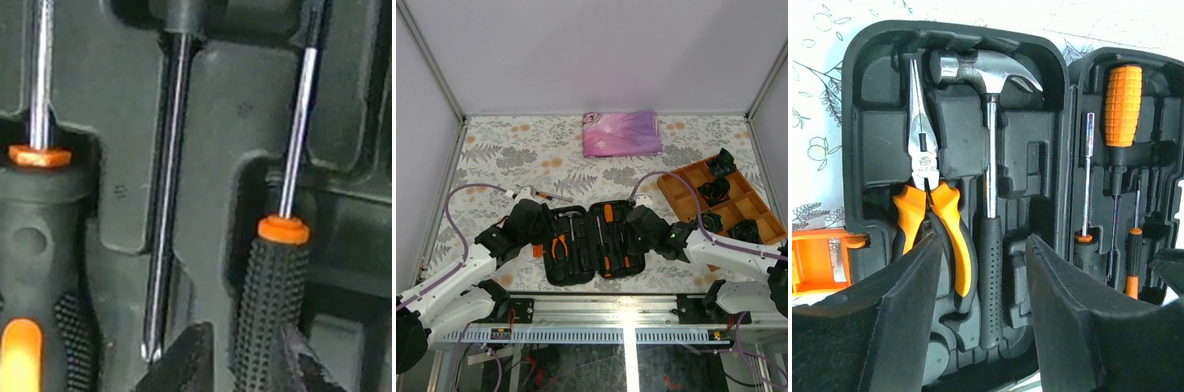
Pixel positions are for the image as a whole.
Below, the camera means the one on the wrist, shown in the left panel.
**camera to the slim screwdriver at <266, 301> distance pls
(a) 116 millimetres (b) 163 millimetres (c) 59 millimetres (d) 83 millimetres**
(b) 163 millimetres

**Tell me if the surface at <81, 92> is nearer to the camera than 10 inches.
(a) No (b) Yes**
(b) Yes

